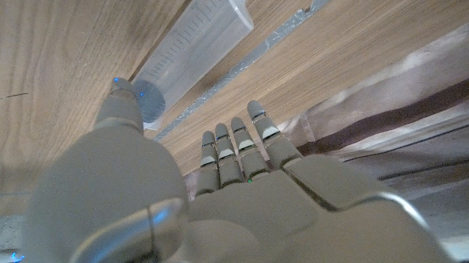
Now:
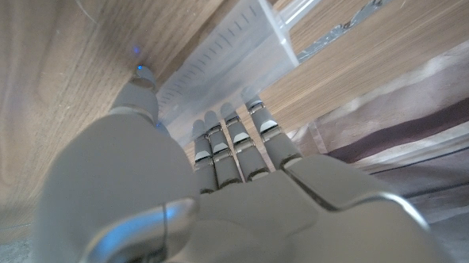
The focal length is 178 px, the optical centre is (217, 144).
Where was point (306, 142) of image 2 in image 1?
[297, 132]
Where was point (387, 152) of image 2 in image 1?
[369, 139]
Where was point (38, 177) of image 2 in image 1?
[57, 135]
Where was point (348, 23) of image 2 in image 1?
[309, 8]
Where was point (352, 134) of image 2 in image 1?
[338, 123]
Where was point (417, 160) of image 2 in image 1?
[395, 146]
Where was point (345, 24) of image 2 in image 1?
[306, 9]
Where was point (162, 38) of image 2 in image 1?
[155, 9]
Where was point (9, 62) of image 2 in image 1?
[49, 19]
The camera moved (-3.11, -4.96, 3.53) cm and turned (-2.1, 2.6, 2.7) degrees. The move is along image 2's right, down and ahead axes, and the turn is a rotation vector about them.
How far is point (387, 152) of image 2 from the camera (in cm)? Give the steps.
Match in image 1: (369, 139)
Lens distortion: small
With the camera's turn undone = (369, 139) rotated by (2.1, -2.6, -2.7) degrees = (355, 126)
Parallax in x = 355 - 387 = -32 px
Pixels from centre = 355 - 217 = 138 px
Depth = (focal length · move right - pixels from centre · move ahead) / parallax = (178 · (-3.11) - 138 · 3.53) / (-32) = (-553.58 - 487.14) / (-32) = -1040.72 / (-32) = 32.5 cm
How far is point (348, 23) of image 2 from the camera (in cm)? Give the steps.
Match in image 1: (309, 8)
Lens distortion: small, but non-square pixels can throw off triangulation
Depth ≈ 15.8 cm
